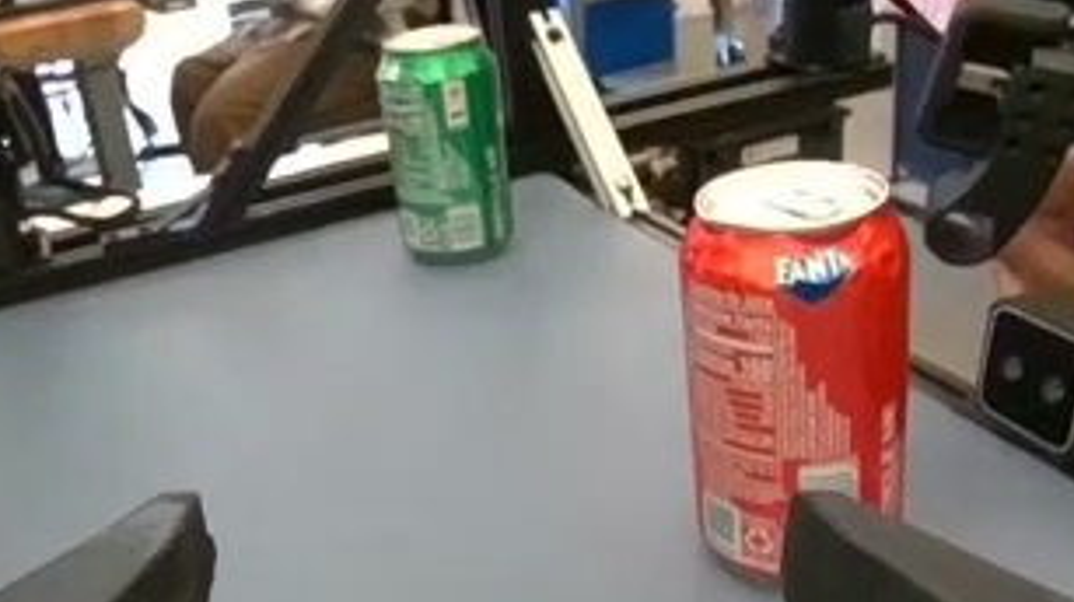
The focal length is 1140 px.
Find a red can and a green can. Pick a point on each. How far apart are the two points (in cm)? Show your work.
Red can: at (795, 243), depth ≈ 31.7 cm
Green can: at (439, 68), depth ≈ 60.0 cm
Gap across the image ≈ 14.9 cm
Depth gap = 60.0 - 31.7 = 28.3 cm
Distance = √(gap across the image² + depth gap²) = √(14.9² + 28.3²) = 32.0 cm
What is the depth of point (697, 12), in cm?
361.4
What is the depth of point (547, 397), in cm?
50.8
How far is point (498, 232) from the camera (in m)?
0.652
